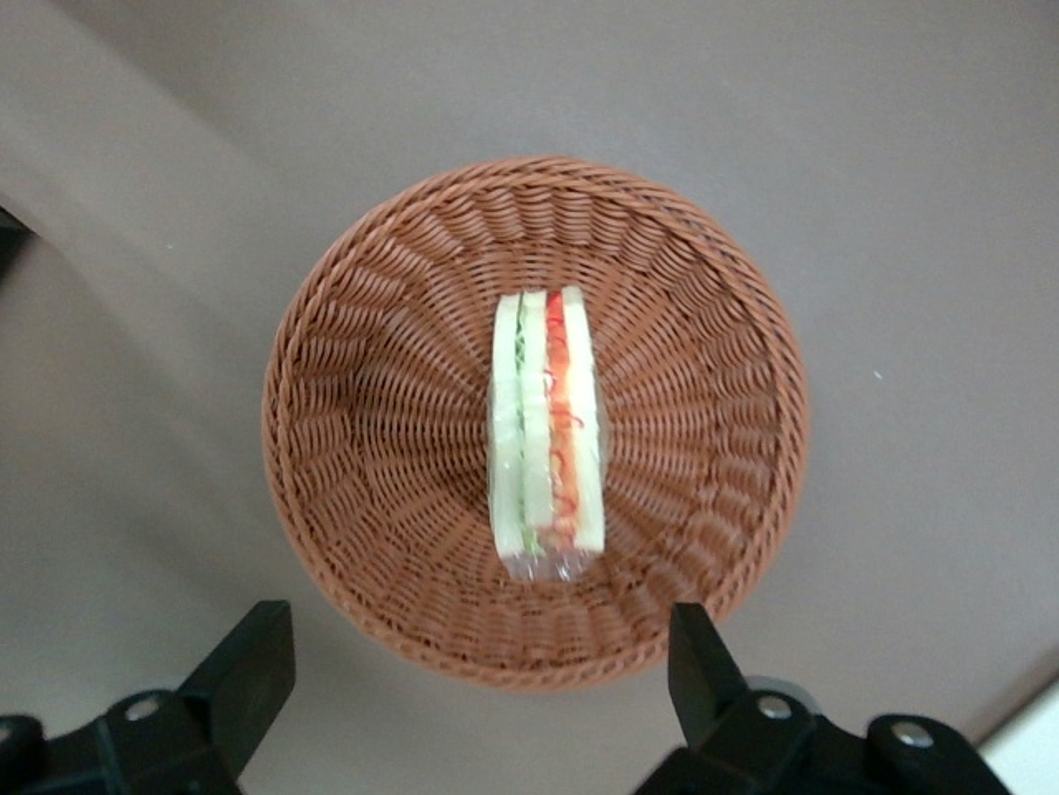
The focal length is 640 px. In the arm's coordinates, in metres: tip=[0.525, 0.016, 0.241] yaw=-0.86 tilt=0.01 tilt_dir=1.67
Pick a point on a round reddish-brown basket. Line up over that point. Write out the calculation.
Round reddish-brown basket: pixel (374, 333)
Going straight down, the gripper lands at: (509, 473)
Gap right in the image ≈ -0.082 m
Gap up in the image ≈ 0.061 m
Image right, in the arm's axes = (cos(yaw), sin(yaw)) = (cos(-0.86), sin(-0.86)) = (0.652, -0.758)
Image up, in the arm's axes = (-sin(yaw), cos(yaw)) = (0.758, 0.652)
Move = gap right · image right + gap up · image up = -0.082 · (0.652, -0.758) + 0.061 · (0.758, 0.652) = (-0.007, 0.102) m
Target = tip + move = (0.525, 0.016) + (-0.007, 0.102) = (0.518, 0.118) m
Distance to move = √((-0.007)² + 0.102²) = 0.102 m
Lined up already (within 0.02 m)? 0.102 ≥ 0.02, so no
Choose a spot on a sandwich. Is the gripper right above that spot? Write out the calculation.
Sandwich: pixel (545, 434)
Going straight down, the gripper lands at: (509, 473)
Gap right in the image ≈ 0.017 m
Gap up in the image ≈ 0.017 m
Image right, in the arm's axes = (cos(yaw), sin(yaw)) = (cos(-0.86), sin(-0.86)) = (0.652, -0.758)
Image up, in the arm's axes = (-sin(yaw), cos(yaw)) = (0.758, 0.652)
Move = gap right · image right + gap up · image up = 0.017 · (0.652, -0.758) + 0.017 · (0.758, 0.652) = (0.024, -0.002) m
Target = tip + move = (0.525, 0.016) + (0.024, -0.002) = (0.549, 0.014) m
Distance to move = √(0.024² + (-0.002)²) = 0.024 m
Lined up (within 0.02 m)? 0.024 ≥ 0.02, so no
